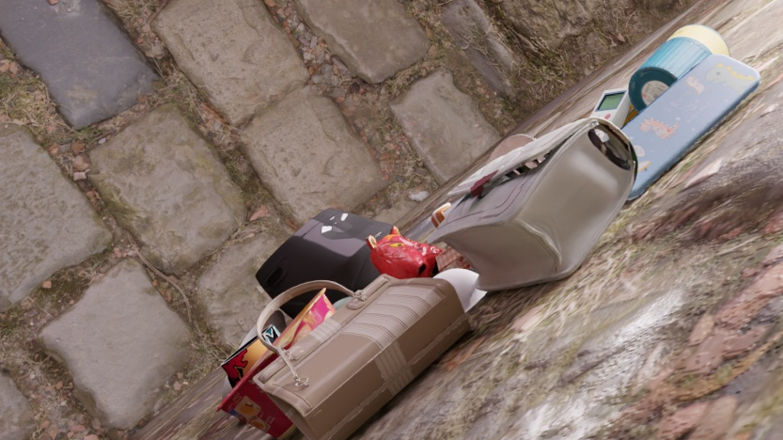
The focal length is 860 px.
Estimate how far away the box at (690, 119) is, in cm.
86.8
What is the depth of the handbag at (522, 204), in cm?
80.8
